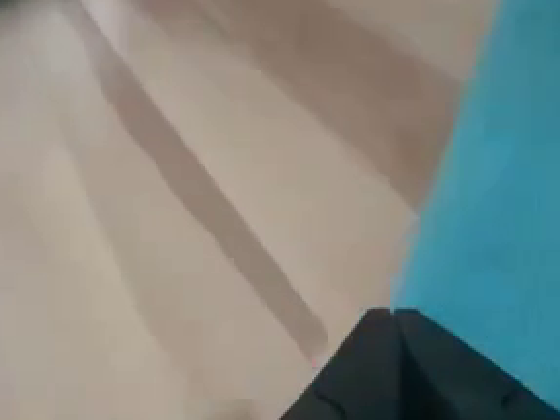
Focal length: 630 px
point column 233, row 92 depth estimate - 27 cm
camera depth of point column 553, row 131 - 17 cm
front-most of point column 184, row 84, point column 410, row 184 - Point column 410, row 184
